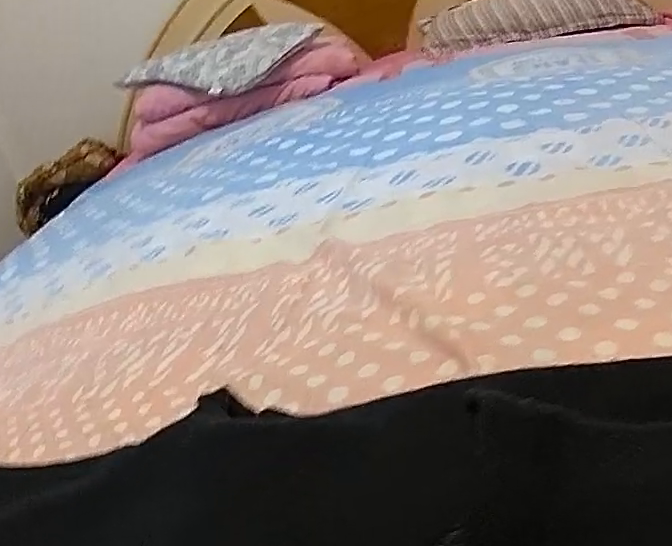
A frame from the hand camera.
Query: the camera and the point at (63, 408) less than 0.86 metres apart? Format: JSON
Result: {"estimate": true}
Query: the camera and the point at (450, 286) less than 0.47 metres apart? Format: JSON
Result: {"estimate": true}
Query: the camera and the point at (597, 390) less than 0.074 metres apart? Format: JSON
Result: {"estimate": false}
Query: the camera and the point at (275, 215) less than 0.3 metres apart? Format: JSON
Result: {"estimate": false}
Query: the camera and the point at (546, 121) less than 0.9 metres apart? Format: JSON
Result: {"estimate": true}
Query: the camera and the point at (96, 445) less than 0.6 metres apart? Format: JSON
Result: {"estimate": true}
